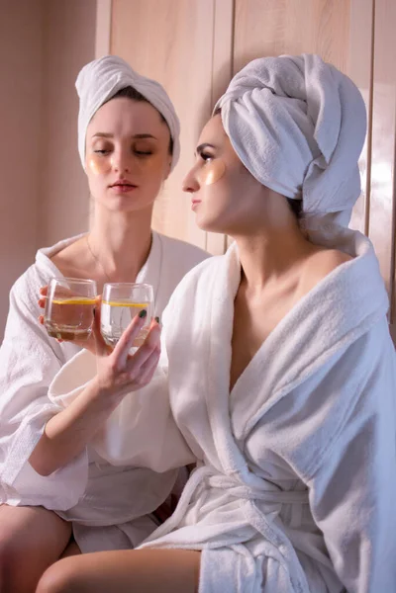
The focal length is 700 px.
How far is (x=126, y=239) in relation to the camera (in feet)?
5.88

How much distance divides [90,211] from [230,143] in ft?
5.03

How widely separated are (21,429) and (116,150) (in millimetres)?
727

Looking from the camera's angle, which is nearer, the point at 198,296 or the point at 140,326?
the point at 140,326

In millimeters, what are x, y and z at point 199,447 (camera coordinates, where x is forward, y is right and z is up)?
(1366, 3, -294)

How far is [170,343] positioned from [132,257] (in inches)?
18.5

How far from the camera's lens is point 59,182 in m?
3.01

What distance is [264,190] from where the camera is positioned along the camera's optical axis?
133 cm

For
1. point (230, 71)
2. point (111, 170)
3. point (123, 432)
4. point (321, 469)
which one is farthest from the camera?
point (230, 71)

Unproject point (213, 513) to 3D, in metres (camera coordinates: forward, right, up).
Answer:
(1.25, 0.03, -0.39)

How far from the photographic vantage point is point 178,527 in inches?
51.4

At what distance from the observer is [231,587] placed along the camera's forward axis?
1120 mm

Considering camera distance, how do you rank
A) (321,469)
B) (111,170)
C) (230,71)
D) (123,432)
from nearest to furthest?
(321,469)
(123,432)
(111,170)
(230,71)

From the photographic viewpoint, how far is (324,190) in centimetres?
127

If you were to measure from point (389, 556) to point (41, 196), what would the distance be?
2.38 metres

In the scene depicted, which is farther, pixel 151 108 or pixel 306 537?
pixel 151 108

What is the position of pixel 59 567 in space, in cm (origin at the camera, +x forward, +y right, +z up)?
(117, -23, -45)

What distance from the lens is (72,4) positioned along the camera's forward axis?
2.88 metres

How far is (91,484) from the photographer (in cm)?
154

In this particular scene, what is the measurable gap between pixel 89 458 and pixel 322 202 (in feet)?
2.50

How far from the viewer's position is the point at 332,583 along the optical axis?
1.20 m

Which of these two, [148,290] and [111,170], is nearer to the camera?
[148,290]

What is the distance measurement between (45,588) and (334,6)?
1.53 m
